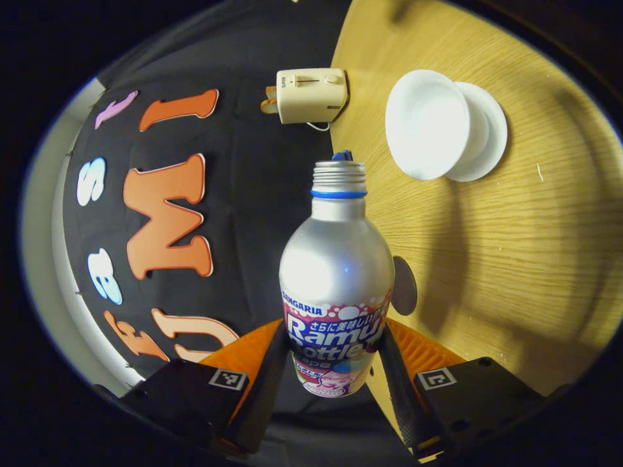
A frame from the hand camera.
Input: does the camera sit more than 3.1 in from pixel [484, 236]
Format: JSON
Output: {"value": true}
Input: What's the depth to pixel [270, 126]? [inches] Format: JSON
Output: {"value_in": 19.8}
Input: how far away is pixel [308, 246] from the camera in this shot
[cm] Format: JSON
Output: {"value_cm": 9.2}
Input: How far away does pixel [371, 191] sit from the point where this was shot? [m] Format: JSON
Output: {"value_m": 0.330}
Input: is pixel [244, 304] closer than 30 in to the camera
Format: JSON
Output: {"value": true}
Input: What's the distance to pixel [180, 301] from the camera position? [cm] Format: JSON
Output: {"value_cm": 45.4}
